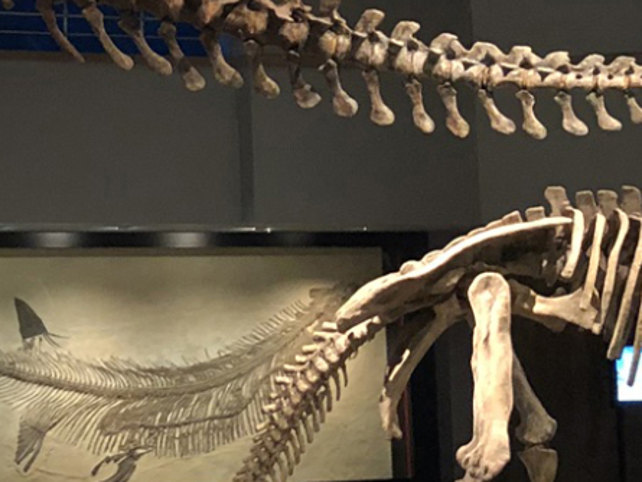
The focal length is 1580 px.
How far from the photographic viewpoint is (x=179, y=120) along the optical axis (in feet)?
25.7

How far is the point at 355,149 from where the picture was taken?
8.26 m

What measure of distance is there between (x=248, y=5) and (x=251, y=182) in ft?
7.12

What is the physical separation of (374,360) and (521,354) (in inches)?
34.3

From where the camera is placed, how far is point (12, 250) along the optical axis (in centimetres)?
806

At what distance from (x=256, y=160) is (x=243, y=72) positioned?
1.47 feet

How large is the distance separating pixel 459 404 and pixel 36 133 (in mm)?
2802

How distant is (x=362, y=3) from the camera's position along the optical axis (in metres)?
8.35

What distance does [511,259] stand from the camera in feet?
20.3

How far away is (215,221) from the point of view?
7.92 metres

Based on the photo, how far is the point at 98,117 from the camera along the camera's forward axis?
7.61 m

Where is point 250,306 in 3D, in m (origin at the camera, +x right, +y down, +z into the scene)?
(-0.40, 0.36, 8.66)

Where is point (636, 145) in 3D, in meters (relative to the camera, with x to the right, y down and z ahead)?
(1.56, -0.49, 8.59)

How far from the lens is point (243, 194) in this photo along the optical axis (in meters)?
7.97

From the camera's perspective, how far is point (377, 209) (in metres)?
8.32

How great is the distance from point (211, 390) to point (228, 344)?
1.51 ft

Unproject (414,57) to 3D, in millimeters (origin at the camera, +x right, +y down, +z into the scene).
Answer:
(329, -690, 6129)
